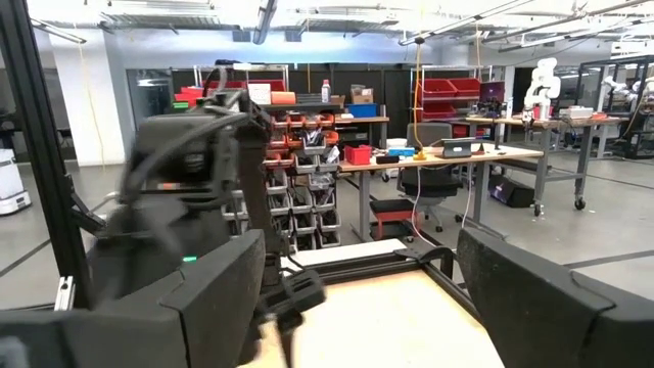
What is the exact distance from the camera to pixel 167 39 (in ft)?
17.222

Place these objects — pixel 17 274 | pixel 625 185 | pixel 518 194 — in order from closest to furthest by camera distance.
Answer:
pixel 17 274, pixel 518 194, pixel 625 185

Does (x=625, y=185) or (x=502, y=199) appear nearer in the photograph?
(x=502, y=199)

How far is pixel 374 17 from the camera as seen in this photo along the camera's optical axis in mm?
5108

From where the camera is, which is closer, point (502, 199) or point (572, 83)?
point (502, 199)

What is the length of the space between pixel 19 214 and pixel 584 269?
571.7 cm

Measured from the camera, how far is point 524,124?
330.7cm

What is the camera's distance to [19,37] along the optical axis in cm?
50.8

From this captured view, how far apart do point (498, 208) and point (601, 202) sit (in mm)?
1223

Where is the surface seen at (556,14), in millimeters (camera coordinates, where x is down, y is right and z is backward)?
(-2547, 3400, -4876)

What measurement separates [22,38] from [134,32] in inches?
227.07

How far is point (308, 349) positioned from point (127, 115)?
579.5cm

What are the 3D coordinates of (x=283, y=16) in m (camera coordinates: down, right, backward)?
(-2.632, -0.699, -5.131)

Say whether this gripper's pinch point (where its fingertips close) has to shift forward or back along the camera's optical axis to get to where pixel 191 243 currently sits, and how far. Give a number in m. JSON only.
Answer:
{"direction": "forward", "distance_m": 0.120}

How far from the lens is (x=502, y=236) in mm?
2872

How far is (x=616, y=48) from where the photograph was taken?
206.64 inches

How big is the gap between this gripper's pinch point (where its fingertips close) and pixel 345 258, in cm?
75.4

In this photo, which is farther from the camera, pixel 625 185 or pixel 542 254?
pixel 625 185

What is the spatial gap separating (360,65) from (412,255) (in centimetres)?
485.9

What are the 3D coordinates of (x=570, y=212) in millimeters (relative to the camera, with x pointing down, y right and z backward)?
(282, 2579, -3484)

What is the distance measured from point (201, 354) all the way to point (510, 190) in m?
4.172

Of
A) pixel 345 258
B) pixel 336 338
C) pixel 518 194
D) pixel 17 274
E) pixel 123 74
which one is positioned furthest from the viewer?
pixel 123 74

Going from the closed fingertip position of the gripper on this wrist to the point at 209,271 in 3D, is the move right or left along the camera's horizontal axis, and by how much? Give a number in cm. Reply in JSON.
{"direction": "left", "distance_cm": 3.7}

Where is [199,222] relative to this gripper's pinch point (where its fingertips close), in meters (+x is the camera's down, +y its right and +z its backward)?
(0.009, -0.108, -0.142)

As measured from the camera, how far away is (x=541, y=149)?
3086mm

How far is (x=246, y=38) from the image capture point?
5367 millimetres

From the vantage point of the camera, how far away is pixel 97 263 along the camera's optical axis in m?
0.197
